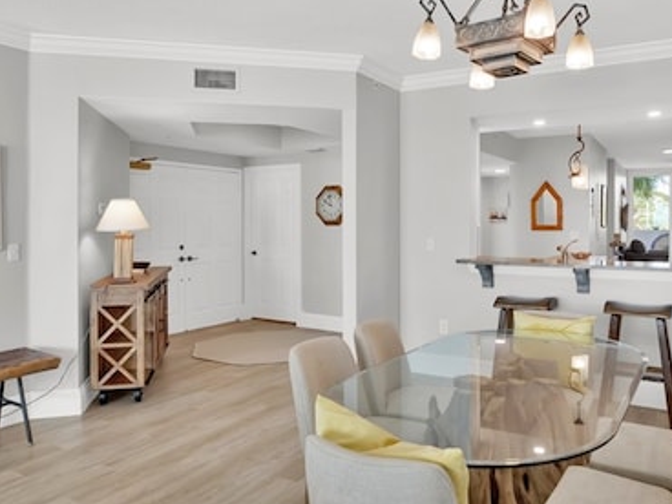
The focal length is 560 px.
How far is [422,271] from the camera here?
4.82 m

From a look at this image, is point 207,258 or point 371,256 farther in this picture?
point 207,258

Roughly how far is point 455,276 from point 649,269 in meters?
1.47

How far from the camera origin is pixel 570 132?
6681 millimetres

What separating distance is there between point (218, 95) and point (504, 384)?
9.39ft

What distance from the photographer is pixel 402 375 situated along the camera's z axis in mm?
2654

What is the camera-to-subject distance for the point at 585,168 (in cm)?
658

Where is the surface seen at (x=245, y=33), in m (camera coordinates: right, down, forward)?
(-0.59, -1.45, 3.70)

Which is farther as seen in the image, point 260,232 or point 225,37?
point 260,232

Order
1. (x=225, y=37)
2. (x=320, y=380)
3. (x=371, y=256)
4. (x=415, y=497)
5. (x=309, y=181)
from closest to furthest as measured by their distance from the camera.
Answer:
(x=415, y=497) < (x=320, y=380) < (x=225, y=37) < (x=371, y=256) < (x=309, y=181)

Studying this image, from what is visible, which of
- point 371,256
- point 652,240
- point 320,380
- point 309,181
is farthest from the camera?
point 652,240

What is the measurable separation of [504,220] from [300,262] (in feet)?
11.5

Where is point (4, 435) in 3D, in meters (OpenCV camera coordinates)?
(-2.03, 1.12, 3.70)

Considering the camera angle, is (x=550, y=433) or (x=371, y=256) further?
(x=371, y=256)

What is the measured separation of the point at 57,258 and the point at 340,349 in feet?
7.72

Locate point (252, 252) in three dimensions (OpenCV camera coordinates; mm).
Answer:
(-1073, -1, 7507)

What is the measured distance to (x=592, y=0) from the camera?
300 centimetres

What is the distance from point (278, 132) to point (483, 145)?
2.40 m

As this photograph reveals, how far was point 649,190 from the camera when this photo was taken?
11.8 meters

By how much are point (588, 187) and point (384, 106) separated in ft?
11.9

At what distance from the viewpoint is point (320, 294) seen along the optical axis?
272 inches

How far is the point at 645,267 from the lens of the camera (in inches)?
152

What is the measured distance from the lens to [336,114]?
436 cm
